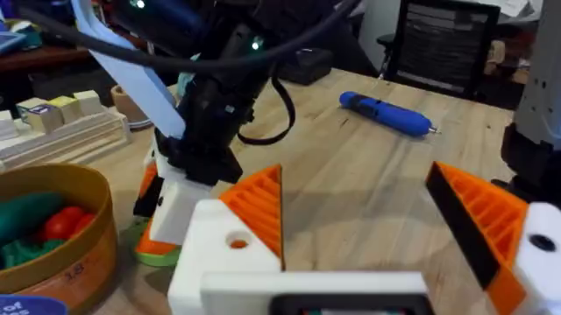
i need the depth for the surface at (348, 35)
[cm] 180 centimeters
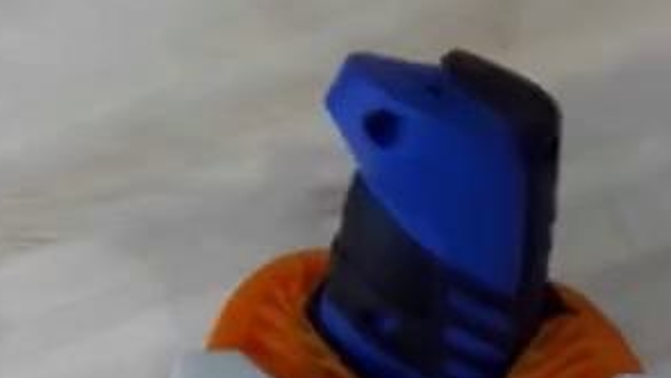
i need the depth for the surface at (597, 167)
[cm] 34 centimeters
